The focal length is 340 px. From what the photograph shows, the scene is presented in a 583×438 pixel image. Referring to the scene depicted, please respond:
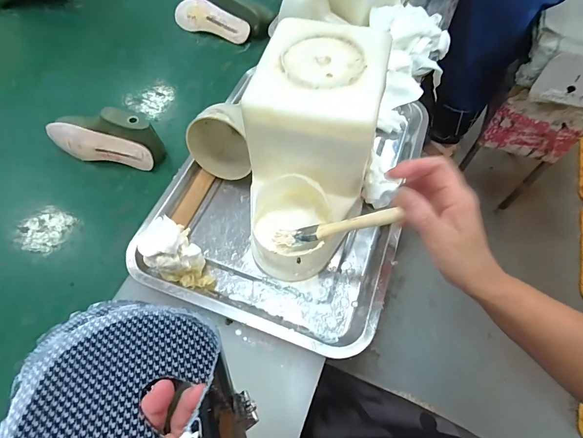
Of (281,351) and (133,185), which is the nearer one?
(281,351)

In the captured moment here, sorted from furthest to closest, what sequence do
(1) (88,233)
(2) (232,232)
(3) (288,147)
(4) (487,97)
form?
(4) (487,97)
(1) (88,233)
(2) (232,232)
(3) (288,147)

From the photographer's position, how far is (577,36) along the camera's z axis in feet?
2.674

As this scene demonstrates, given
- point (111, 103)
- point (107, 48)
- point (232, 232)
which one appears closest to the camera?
point (232, 232)

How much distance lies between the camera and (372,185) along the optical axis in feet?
1.327

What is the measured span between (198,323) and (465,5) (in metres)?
1.043

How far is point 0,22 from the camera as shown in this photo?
713 millimetres

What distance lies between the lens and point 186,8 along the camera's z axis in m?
0.683

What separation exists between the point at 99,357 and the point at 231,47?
24.23 inches

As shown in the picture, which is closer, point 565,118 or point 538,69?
point 538,69

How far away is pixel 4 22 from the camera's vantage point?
715 mm

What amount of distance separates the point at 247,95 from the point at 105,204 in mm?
309

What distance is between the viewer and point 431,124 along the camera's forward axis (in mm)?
1315

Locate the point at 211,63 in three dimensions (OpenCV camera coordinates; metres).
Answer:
(-0.154, -0.299, 0.654)

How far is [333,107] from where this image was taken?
0.999ft

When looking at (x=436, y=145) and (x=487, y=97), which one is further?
(x=436, y=145)

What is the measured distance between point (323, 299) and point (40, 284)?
14.40 inches

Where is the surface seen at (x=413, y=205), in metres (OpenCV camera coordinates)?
(0.102, -0.012, 0.284)

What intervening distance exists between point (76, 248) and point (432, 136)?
4.241 feet

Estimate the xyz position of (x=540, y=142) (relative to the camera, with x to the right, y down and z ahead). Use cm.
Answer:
(73.9, -22.8, 100.7)

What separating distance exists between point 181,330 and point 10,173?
479mm

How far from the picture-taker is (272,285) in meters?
0.388

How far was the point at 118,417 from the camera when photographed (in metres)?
0.214
